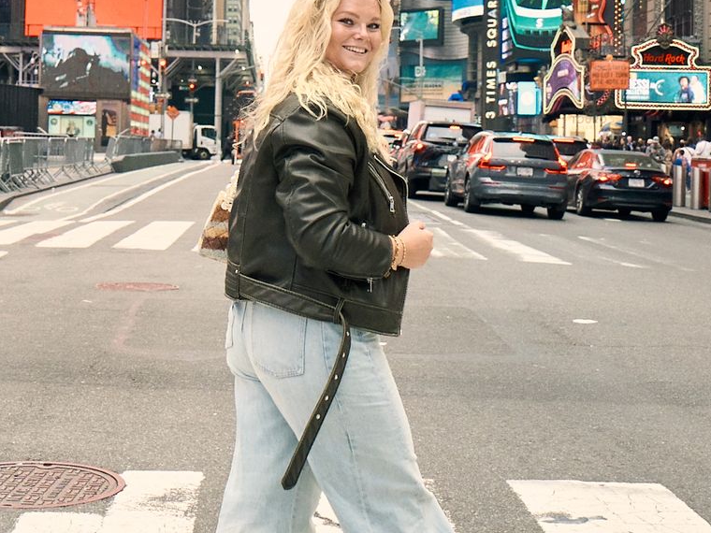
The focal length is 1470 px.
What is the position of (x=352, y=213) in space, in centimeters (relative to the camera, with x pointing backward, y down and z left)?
(-327, -12, 1)

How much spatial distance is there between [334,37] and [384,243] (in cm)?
51

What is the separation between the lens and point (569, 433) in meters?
7.16

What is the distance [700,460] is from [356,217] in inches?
150

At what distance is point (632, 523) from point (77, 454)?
2279mm

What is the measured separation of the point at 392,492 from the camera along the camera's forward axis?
332cm

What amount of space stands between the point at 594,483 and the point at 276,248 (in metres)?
3.21

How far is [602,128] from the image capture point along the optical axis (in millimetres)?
68898

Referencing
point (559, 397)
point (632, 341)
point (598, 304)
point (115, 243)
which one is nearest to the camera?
point (559, 397)

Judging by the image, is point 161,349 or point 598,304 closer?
point 161,349

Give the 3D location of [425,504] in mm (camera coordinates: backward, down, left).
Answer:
(-3380, 530, -151)

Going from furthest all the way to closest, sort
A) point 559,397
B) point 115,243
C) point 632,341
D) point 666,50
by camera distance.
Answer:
point 666,50 > point 115,243 > point 632,341 > point 559,397

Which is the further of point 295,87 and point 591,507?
point 591,507

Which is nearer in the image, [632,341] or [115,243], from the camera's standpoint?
[632,341]

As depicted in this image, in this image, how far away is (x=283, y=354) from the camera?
3.25 m

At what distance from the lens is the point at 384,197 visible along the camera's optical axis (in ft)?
10.9

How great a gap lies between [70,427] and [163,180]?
41.8m

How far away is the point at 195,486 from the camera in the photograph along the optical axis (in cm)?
573

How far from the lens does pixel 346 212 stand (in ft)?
10.5

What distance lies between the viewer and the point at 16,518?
5.13 metres

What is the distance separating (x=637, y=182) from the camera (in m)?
28.6

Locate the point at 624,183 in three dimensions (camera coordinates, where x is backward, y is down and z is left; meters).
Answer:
(-28.59, -1.60, -5.07)

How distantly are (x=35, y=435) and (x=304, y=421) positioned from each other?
3.58 metres
